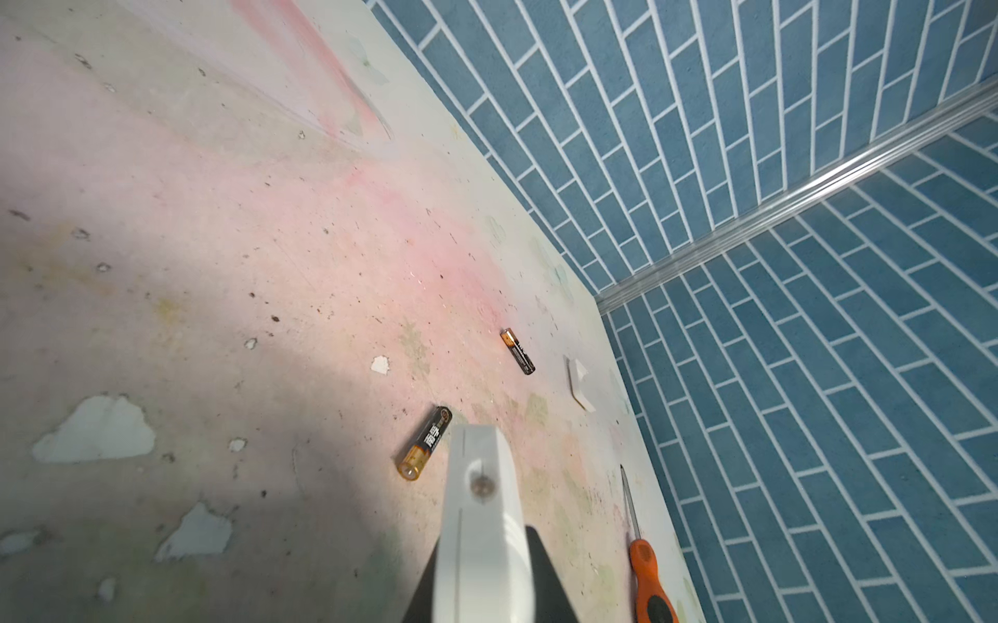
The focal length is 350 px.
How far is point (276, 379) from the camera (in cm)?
13.5
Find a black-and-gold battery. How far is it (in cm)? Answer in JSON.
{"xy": [410, 468], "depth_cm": 16.0}
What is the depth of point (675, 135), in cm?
54.9
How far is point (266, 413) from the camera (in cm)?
12.7
